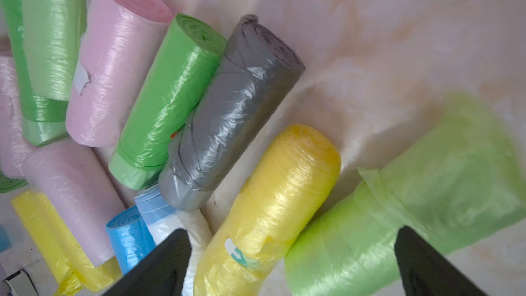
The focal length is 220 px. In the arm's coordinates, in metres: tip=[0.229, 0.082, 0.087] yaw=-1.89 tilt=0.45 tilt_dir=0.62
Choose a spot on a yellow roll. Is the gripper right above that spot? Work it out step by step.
Yellow roll: at (269, 210)
Going straight down, the gripper lands at: (312, 195)
Error right in the image ≈ -0.026 m
Error up in the image ≈ -0.012 m
Image right, in the arm's axes = (cos(yaw), sin(yaw)) = (cos(-1.89), sin(-1.89)) = (-0.314, -0.949)
Image up, in the arm's axes = (-sin(yaw), cos(yaw)) = (0.949, -0.314)
Move = error right × image right + error up × image up = -0.026 × (-0.314, -0.949) + (-0.012) × (0.949, -0.314) = (-0.003, 0.028) m
New position = tip + move = (0.229, 0.082) + (-0.003, 0.028) = (0.226, 0.110) m
Distance to move = √((-0.003)² + 0.028²) = 0.028 m
Lined up (within 0.02 m)? 0.028 ≥ 0.02, so no
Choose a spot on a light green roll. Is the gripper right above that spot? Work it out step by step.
Light green roll: at (419, 210)
Going straight down, the gripper lands at: (312, 195)
Error right in the image ≈ 0.053 m
Error up in the image ≈ 0.007 m, after correcting for the viewing angle (in raw pixels, the point is below the landing spot)
Image right, in the arm's axes = (cos(yaw), sin(yaw)) = (cos(-1.89), sin(-1.89)) = (-0.314, -0.949)
Image up, in the arm's axes = (-sin(yaw), cos(yaw)) = (0.949, -0.314)
Move = error right × image right + error up × image up = 0.053 × (-0.314, -0.949) + 0.007 × (0.949, -0.314) = (-0.010, -0.052) m
New position = tip + move = (0.229, 0.082) + (-0.010, -0.052) = (0.219, 0.030) m
Distance to move = √((-0.010)² + (-0.052)²) = 0.053 m
Lined up (within 0.02 m)? 0.053 ≥ 0.02, so no
